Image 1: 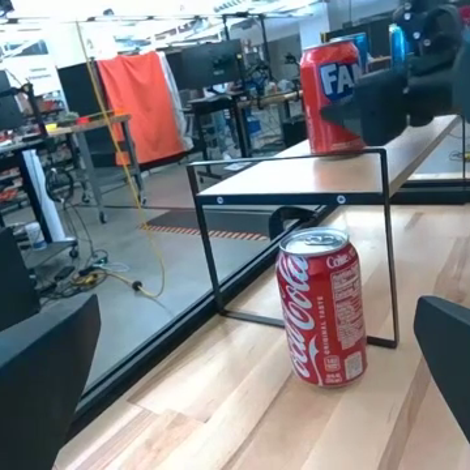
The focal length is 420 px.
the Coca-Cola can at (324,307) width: 2.5 inches
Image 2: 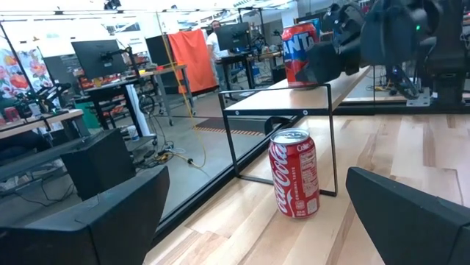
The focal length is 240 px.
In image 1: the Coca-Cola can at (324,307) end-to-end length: 5.1 inches
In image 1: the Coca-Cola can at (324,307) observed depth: 12.4 inches
